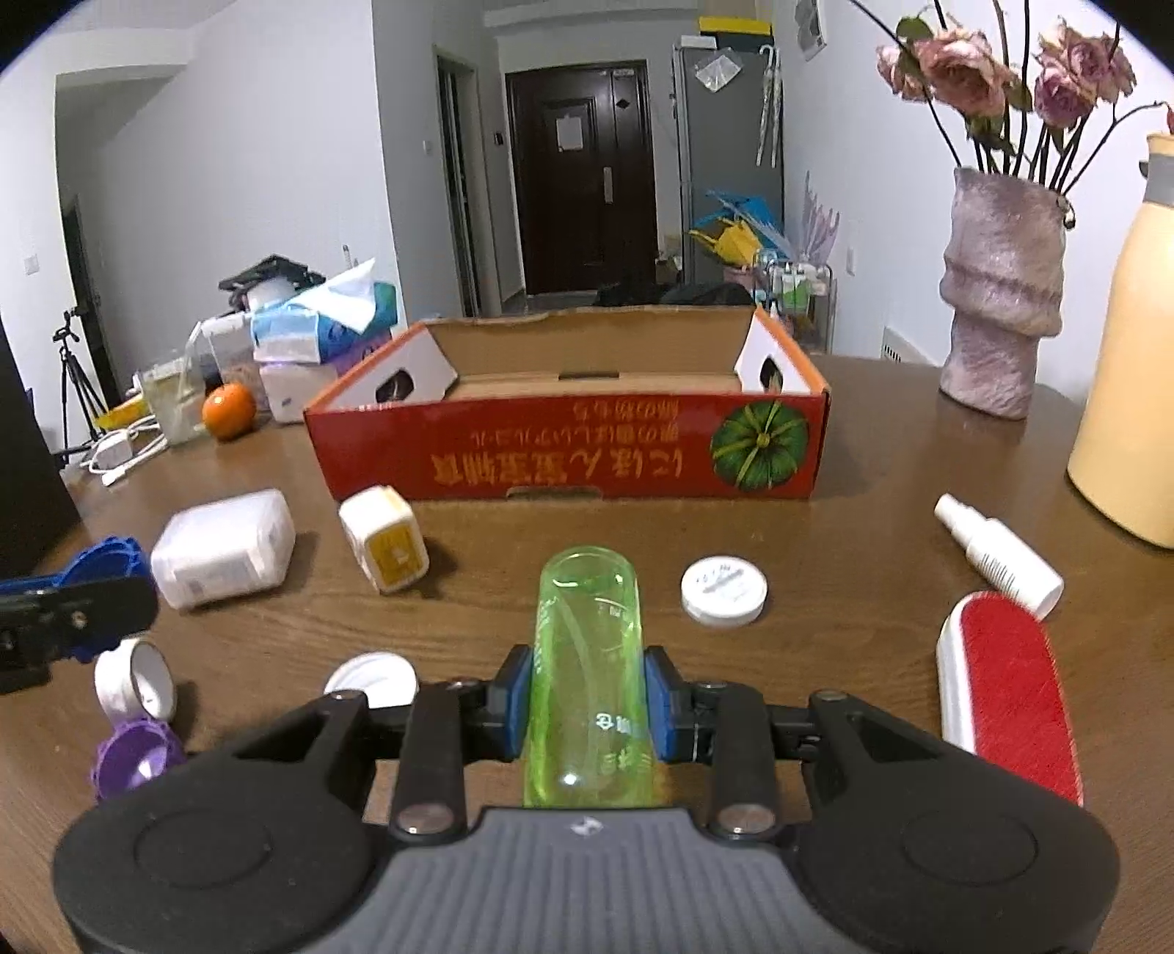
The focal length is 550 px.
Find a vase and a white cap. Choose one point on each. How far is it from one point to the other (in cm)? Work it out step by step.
Vase: at (1004, 256), depth ≈ 33.2 cm
White cap: at (723, 591), depth ≈ 24.7 cm
Offset across the image ≈ 40.8 cm
Depth offset = 33.2 - 24.7 = 8.5 cm
Distance = √(offset across the image² + depth offset²) = √(40.8² + 8.5²) = 41.7 cm
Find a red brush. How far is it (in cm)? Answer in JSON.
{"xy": [1004, 710], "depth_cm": 14.9}
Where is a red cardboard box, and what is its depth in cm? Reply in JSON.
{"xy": [625, 402], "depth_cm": 29.2}
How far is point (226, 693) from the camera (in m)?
0.218
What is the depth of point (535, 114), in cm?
354.9
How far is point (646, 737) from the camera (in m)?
0.117
